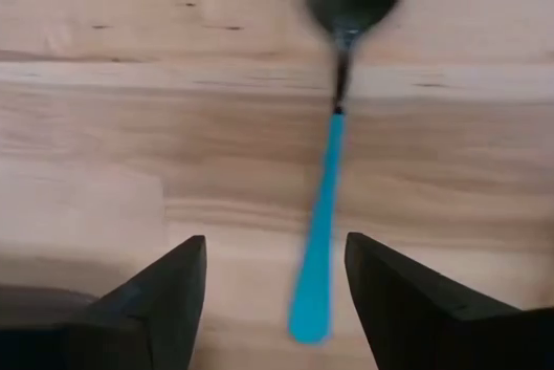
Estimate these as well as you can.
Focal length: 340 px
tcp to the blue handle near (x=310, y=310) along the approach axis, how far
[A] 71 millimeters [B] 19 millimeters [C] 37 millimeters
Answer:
C
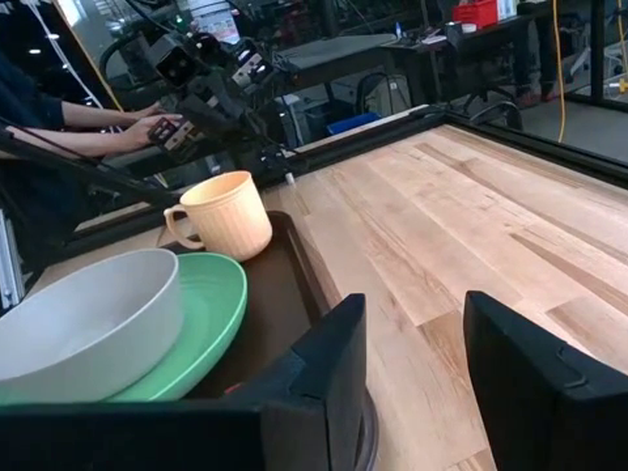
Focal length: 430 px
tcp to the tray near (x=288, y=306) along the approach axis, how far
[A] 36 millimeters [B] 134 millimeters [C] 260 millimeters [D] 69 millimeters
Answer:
C
